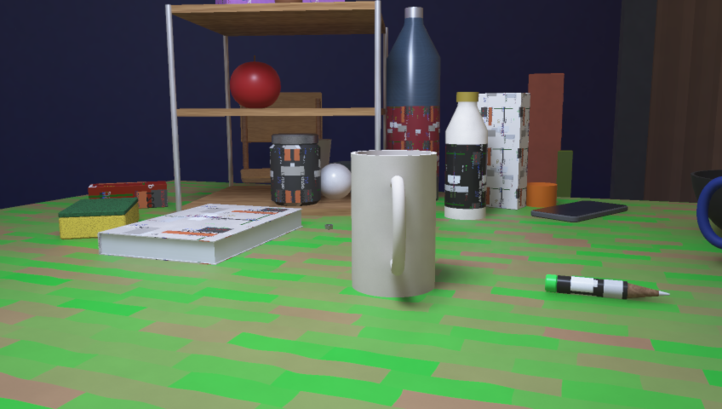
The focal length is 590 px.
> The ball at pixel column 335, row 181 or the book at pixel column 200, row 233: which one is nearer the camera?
the book
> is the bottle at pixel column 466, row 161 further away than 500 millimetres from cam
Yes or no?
yes
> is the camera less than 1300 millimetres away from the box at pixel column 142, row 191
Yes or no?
yes
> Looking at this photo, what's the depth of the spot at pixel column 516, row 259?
594 millimetres
